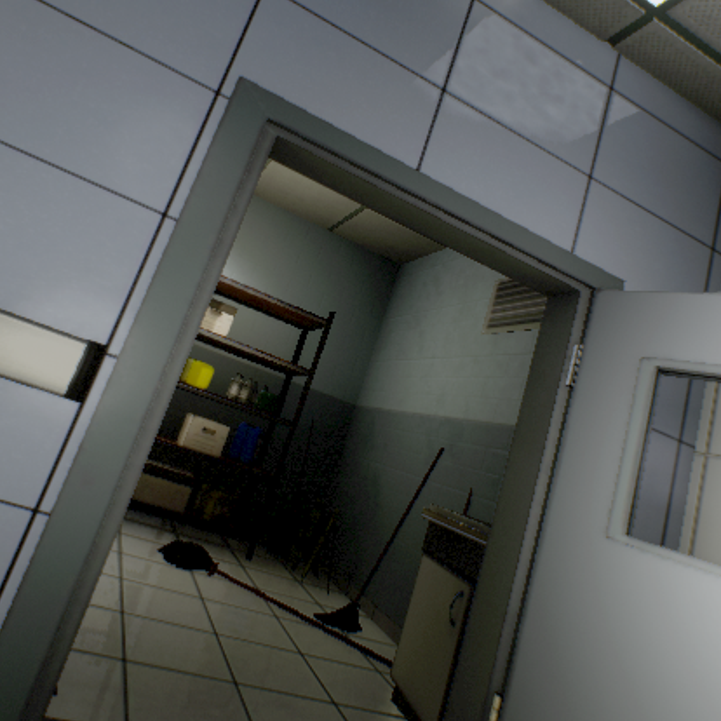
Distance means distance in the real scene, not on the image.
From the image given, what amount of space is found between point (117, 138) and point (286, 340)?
4140 mm

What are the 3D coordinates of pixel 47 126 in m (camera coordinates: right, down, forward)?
(-0.99, -0.74, 1.62)

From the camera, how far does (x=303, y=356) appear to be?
5899 mm

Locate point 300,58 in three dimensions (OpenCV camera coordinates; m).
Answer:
(-0.23, -1.14, 1.98)

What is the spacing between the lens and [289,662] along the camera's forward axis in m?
3.05

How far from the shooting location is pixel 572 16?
2.52m

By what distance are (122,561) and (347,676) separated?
5.11 ft

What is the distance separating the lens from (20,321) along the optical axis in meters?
1.55

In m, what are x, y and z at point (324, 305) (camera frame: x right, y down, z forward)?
(-0.40, -0.63, 6.01)

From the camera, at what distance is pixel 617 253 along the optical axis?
260cm

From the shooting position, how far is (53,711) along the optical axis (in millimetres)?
1889

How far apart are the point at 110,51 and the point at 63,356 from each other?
102 centimetres

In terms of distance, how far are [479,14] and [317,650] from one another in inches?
134

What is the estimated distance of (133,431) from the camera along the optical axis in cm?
170

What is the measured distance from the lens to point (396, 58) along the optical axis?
2.15m

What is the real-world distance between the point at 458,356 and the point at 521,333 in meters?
0.72

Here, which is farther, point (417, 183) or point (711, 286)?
point (711, 286)

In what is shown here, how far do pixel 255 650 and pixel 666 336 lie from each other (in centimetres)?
247

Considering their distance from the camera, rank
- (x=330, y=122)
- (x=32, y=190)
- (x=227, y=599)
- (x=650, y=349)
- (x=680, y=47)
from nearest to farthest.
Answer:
(x=32, y=190), (x=330, y=122), (x=650, y=349), (x=680, y=47), (x=227, y=599)

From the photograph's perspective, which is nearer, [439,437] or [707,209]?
[707,209]

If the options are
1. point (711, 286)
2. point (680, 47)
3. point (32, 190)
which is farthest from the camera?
point (711, 286)

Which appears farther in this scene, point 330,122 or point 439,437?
point 439,437

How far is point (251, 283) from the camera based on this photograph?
18.6 ft
